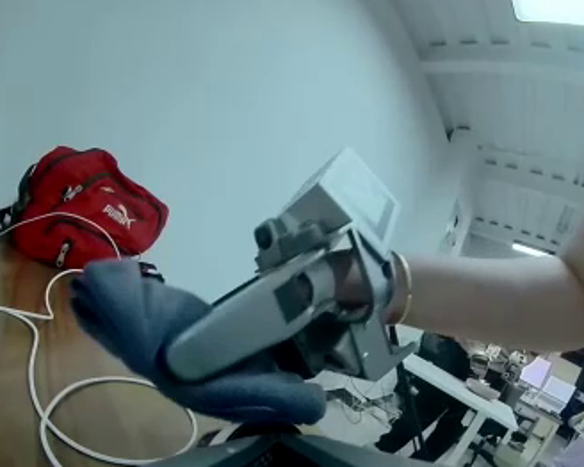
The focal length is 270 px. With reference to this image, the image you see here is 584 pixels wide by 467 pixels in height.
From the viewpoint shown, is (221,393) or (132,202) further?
(132,202)

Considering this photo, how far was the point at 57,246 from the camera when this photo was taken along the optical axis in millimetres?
458

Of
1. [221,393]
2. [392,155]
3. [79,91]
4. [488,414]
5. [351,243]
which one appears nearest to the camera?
[221,393]

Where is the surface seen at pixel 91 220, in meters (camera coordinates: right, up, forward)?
(-0.444, 0.053, 0.526)

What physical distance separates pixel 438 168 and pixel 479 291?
2.82 m

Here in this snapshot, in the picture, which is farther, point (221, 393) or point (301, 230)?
point (301, 230)

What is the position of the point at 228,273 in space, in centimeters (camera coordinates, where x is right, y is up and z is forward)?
(-27.6, -16.9, 114.9)

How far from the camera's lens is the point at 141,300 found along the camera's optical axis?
4.44 inches

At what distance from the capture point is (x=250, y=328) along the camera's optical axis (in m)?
0.12

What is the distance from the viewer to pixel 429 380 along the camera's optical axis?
1045 millimetres

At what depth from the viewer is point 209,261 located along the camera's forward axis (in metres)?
1.07

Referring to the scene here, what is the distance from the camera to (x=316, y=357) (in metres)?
0.17

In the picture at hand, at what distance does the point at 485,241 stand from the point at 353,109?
3.96 metres

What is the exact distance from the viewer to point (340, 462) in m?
0.07

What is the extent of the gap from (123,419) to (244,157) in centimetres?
104.5

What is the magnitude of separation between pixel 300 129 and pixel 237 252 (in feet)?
2.10

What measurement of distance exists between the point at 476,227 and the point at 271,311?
5.11 meters

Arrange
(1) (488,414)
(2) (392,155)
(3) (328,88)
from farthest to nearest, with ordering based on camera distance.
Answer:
(2) (392,155)
(3) (328,88)
(1) (488,414)

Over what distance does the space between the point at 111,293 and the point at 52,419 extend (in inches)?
6.50

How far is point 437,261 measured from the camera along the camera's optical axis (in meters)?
0.21

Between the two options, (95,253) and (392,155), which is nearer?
(95,253)

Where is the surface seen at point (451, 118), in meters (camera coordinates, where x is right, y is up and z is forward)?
(1.621, 1.247, 2.632)

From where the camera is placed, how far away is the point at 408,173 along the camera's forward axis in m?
2.14
